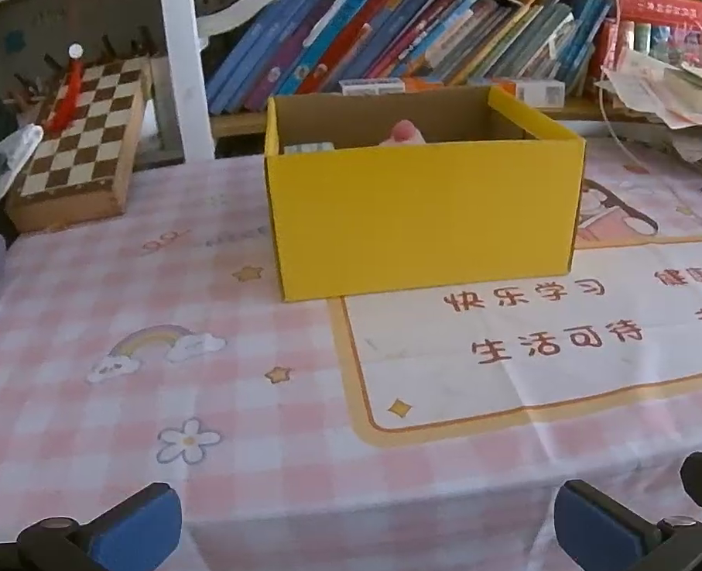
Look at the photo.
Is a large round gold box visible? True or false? false
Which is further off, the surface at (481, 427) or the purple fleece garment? I can't answer that: there isn't a purple fleece garment in the photo.
Report the depth value at the table at (73, 417). about 34.1 centimeters
how far behind the surface at (423, 149), depth-wise, is the chessboard at (84, 145)? about 24.7 centimeters
Let me know the depth of the open yellow cardboard box at (422, 216). about 41.7 centimeters
